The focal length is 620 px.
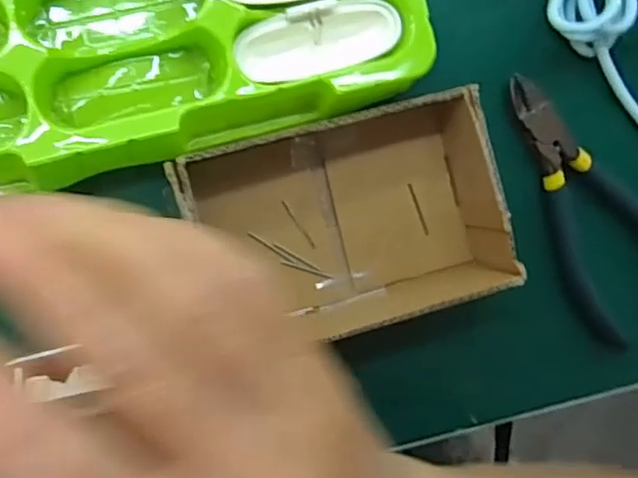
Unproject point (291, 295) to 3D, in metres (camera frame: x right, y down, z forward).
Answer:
(-0.013, 0.023, 0.265)

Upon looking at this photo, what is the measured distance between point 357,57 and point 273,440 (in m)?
0.17

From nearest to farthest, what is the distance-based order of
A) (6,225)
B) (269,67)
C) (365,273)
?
(6,225), (269,67), (365,273)

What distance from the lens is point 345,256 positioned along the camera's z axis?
0.887ft

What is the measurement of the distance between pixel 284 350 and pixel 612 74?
0.22 meters

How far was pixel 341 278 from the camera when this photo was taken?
27.0cm

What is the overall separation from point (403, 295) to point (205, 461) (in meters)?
0.17

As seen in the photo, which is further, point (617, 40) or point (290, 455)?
point (617, 40)

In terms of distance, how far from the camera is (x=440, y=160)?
276 millimetres

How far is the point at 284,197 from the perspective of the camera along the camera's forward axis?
0.852 ft

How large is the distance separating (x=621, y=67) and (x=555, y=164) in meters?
0.06

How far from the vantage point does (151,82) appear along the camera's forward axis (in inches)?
9.36

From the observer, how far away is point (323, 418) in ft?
0.51

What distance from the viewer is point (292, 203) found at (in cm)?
26.1

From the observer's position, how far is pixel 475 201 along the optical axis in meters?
0.28

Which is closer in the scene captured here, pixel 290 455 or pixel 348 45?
pixel 290 455

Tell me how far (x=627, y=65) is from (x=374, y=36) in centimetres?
12.4

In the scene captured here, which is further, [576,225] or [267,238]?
[576,225]

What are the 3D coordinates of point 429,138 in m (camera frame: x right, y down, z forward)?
(0.046, -0.044, 0.272)

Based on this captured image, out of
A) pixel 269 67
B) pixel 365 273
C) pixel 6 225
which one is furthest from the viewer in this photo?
pixel 365 273

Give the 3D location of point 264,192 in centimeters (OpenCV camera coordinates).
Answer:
(-2.4, -2.0, 25.6)

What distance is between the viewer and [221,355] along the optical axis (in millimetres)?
128

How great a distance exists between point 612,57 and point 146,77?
20.7 cm
